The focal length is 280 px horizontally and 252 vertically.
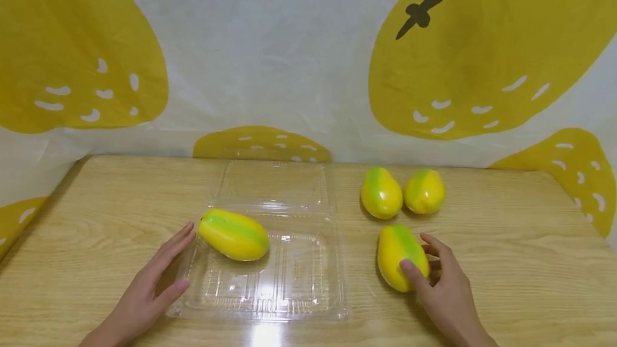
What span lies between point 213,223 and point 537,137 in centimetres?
59.0

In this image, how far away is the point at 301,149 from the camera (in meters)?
0.57

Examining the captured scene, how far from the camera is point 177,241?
384 mm

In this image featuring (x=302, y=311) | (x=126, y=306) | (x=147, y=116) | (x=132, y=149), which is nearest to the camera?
(x=126, y=306)

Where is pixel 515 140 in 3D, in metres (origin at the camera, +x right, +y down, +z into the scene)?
(0.382, -0.068, 0.537)

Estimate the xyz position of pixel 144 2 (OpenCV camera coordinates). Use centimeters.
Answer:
(-20.0, -23.0, 33.0)

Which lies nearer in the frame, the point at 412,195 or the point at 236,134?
the point at 412,195

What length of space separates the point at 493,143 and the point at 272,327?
0.52 metres

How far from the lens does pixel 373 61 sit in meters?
0.39

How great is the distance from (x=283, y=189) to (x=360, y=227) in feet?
0.53

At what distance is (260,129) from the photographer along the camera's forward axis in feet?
1.67

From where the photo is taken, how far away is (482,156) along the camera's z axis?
579 mm

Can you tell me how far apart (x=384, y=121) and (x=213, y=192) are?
34.1 centimetres

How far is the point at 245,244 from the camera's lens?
39.8 cm

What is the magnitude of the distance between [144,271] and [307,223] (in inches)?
9.95

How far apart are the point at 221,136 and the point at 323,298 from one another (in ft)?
1.22

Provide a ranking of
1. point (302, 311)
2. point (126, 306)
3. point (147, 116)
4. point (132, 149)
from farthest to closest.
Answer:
point (132, 149)
point (147, 116)
point (302, 311)
point (126, 306)

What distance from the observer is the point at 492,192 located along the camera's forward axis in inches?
22.61

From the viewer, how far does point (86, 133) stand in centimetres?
50.2

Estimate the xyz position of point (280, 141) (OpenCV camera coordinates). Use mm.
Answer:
(-55, -69, 536)

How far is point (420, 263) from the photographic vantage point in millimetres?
387

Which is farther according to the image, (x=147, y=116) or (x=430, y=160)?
(x=430, y=160)

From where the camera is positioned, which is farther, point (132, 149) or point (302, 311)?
point (132, 149)
